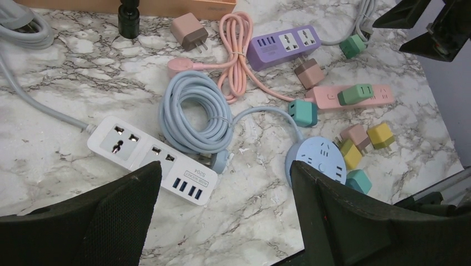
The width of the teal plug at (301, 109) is 2.0 inches.
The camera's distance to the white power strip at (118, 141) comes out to 11.1 inches.
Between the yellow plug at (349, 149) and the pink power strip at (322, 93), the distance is 4.5 inches.
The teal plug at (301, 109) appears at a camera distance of 16.4 inches.
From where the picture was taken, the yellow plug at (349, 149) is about 17.2 inches away.
